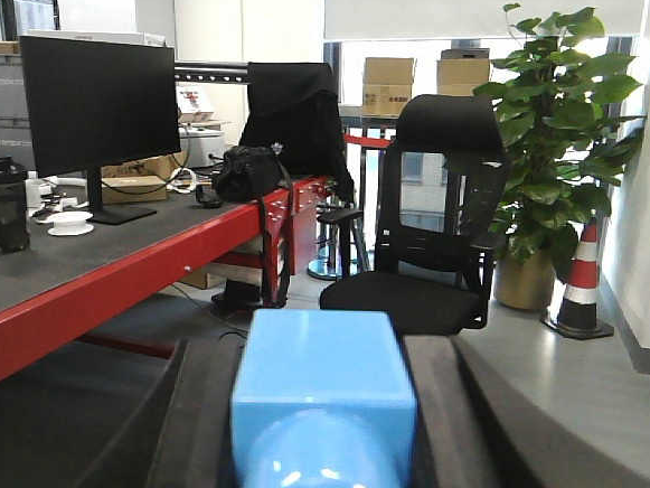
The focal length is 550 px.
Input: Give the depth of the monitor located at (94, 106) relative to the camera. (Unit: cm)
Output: 143.7 centimeters or so.
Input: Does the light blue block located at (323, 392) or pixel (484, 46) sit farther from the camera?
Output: Pixel (484, 46), I'd say.
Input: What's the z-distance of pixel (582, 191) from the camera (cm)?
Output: I'd say 247.5 centimeters.
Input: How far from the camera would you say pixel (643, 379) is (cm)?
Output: That's 217.5 centimeters.
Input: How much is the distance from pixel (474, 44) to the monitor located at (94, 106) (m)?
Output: I'd say 2.183 meters.
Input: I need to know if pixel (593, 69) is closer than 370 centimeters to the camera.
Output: yes
